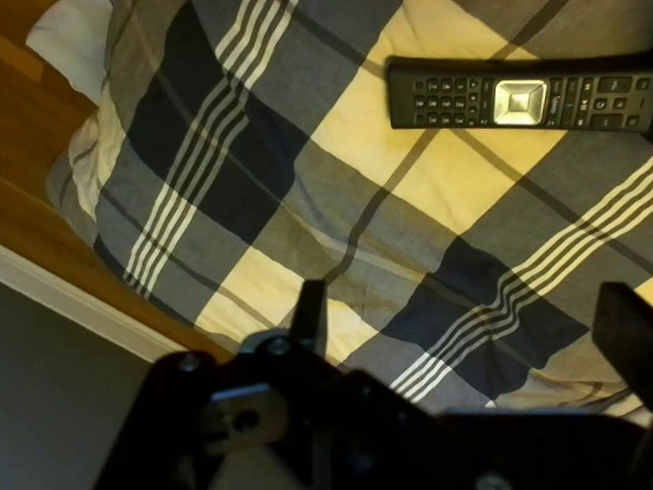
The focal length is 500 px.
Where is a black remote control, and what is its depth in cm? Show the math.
Pixel: (570, 94)
Edges: (524, 127), (525, 62)
Size in pixels = √((525 − 524)² + (127 − 62)²) = 65 px
Actual size ≈ 4.4 cm
Depth = focal length × actual size / size in pixels = 500 × 4.4 / 65 = 33.8 cm
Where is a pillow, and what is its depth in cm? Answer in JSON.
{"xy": [69, 33], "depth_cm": 105.2}
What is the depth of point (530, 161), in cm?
38.9
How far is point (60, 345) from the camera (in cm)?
142.6
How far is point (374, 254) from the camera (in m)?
0.47
